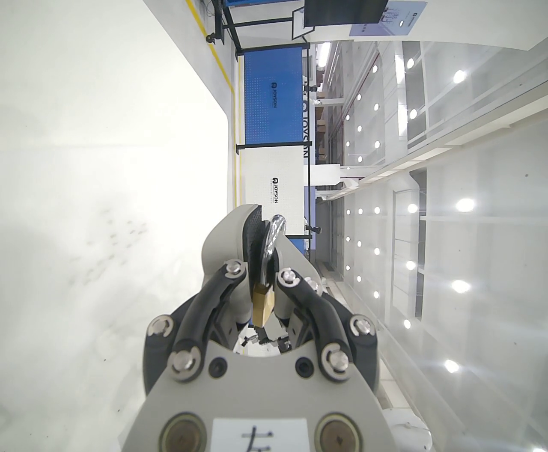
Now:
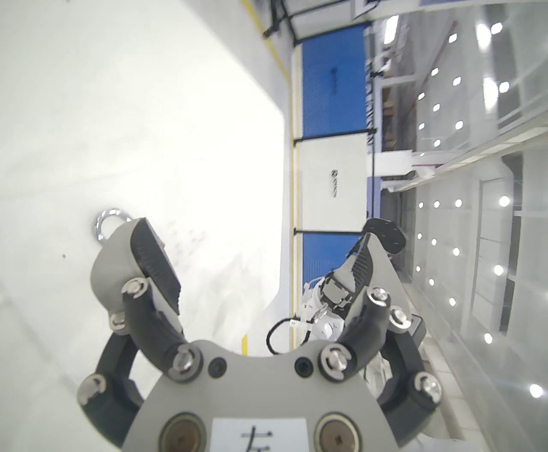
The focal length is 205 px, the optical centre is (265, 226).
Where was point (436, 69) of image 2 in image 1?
[360, 95]
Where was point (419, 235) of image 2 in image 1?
[348, 238]
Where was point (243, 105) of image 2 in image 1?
[188, 97]
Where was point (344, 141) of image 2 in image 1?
[283, 152]
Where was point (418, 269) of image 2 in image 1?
[347, 268]
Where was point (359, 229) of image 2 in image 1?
[299, 233]
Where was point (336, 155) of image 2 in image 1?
[276, 164]
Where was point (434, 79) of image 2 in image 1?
[358, 104]
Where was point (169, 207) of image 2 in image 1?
[103, 192]
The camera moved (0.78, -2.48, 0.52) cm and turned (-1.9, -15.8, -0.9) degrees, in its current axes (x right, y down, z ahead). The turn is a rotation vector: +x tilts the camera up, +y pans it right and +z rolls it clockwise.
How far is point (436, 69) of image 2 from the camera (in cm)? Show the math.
Same point in image 1: (360, 95)
Lens distortion: too large to triangulate
Estimated depth ≈ 521.1 cm
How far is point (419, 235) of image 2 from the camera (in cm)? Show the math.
Same point in image 1: (348, 238)
Lens distortion: small
Corrected for the turn = (348, 238) rotated by (1.9, 15.8, 0.9) degrees = (424, 235)
Disparity in x = 424 - 419 = 5 px, too small to triangulate
Estimated depth ≈ 677.4 cm
